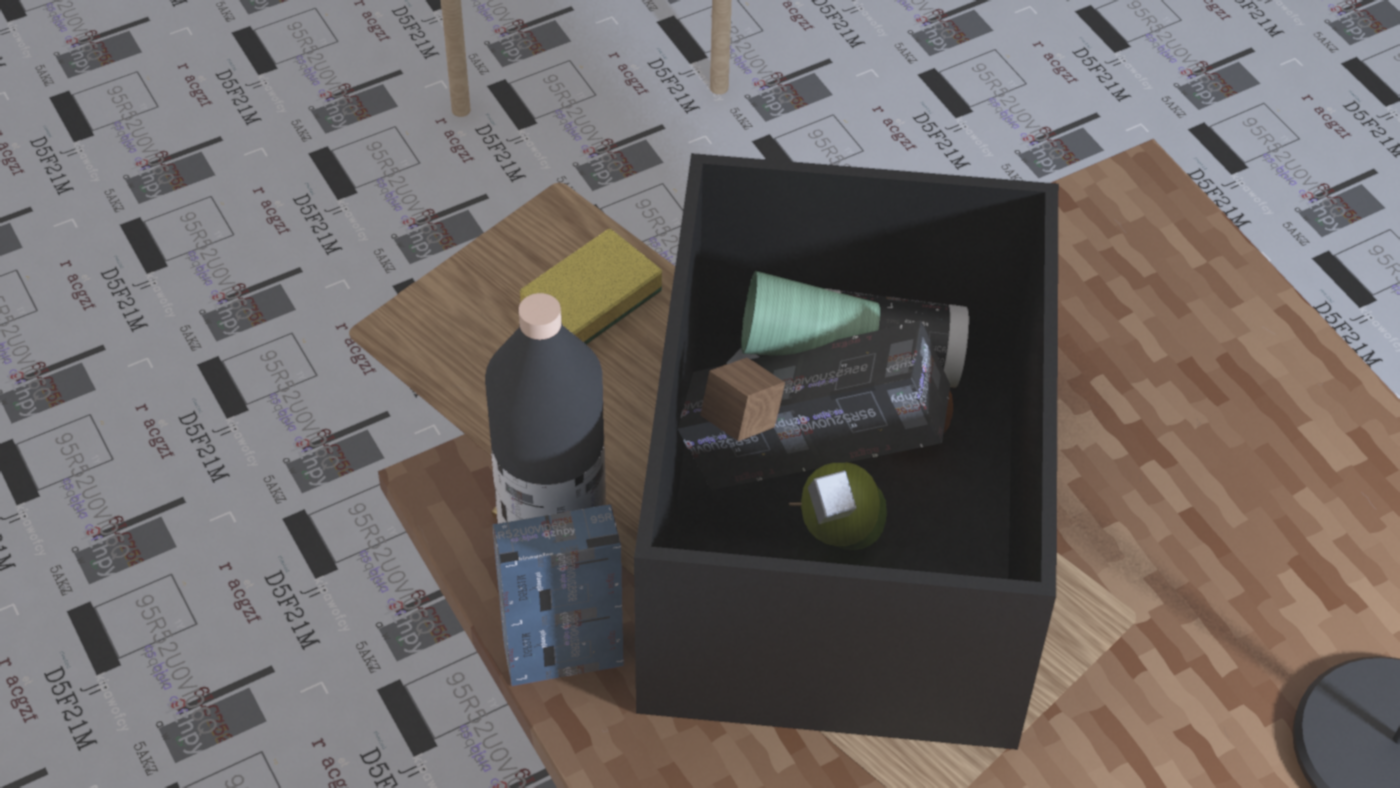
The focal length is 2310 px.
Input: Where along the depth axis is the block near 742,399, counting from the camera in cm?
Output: 177 centimetres
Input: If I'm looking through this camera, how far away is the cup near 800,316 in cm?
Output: 183 centimetres
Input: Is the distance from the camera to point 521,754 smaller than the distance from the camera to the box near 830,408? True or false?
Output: false
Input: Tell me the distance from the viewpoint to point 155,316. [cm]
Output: 312 centimetres
